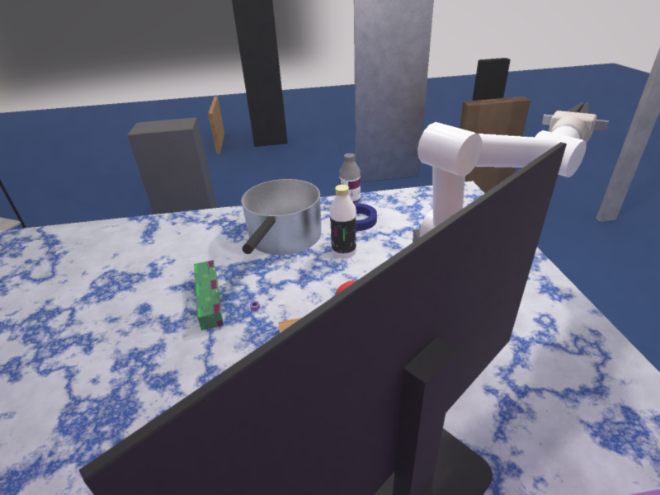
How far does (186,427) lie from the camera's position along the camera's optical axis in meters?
0.22

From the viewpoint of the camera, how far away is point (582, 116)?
2.652ft

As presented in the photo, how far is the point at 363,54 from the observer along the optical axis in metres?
2.46

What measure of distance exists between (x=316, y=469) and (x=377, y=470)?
14.4cm

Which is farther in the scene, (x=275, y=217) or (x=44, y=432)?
(x=275, y=217)

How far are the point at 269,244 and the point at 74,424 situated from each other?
53.1 centimetres

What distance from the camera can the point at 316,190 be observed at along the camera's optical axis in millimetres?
1090

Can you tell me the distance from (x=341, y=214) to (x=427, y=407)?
588 millimetres

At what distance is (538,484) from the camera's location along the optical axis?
22.39 inches

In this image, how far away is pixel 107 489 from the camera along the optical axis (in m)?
0.20

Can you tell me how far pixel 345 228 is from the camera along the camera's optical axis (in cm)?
97.0

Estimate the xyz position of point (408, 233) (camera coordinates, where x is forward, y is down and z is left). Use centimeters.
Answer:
(109.6, -3.6, -20.8)

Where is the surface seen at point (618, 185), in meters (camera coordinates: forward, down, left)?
(2.240, -0.336, -1.557)

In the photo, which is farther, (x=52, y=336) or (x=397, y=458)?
(x=52, y=336)

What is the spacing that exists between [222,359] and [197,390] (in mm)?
581

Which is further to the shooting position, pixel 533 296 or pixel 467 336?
pixel 533 296

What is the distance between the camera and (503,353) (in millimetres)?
757

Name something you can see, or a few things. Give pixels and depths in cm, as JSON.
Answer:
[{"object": "bottle", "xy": [343, 224], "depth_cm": 96.3}, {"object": "pot", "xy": [285, 227], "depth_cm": 99.4}, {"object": "box", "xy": [207, 295], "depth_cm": 86.9}]
